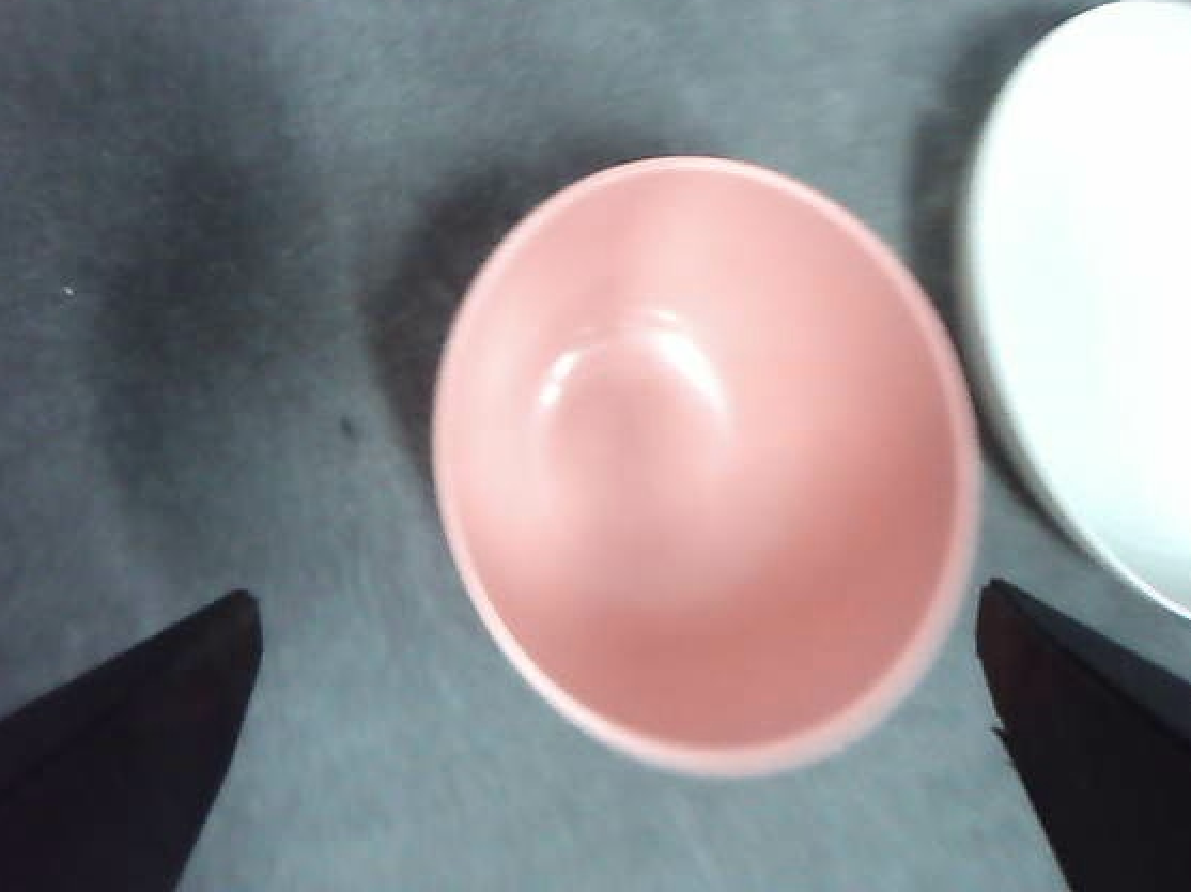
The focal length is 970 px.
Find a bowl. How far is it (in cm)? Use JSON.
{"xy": [704, 463], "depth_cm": 24.7}
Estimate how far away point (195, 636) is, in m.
0.108
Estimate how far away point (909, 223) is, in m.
0.290
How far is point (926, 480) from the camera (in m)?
0.221
